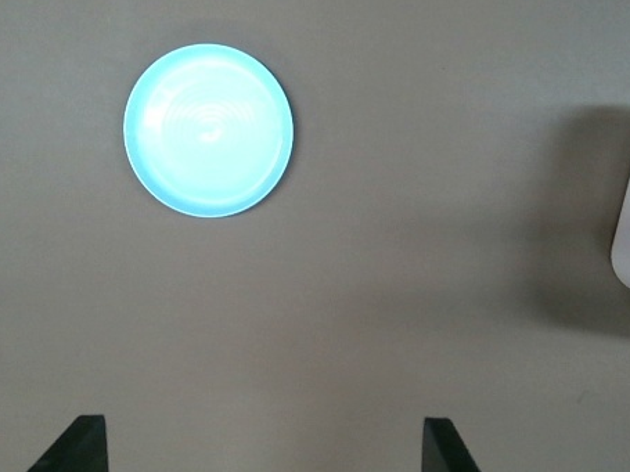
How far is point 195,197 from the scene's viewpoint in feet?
1.970

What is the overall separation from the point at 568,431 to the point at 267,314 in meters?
0.392

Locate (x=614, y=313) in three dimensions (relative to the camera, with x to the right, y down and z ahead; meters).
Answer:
(0.349, 0.091, 0.632)

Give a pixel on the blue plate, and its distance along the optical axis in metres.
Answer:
(208,128), 0.590 metres

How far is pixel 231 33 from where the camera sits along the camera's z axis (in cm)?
58.2

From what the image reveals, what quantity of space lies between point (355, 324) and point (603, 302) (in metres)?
0.289

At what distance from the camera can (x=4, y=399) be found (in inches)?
25.26

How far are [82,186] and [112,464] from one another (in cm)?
34.7

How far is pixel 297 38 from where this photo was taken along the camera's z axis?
0.583 meters

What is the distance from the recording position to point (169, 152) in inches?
23.36

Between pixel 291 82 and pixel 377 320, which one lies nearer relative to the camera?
pixel 291 82

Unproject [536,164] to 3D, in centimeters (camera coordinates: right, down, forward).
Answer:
(24.6, -8.0, 60.5)

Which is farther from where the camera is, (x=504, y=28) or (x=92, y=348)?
(x=92, y=348)

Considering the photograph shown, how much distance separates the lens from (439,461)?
0.430 ft

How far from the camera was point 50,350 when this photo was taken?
633mm

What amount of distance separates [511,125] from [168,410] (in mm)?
521

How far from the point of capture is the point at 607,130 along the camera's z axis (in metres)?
0.600
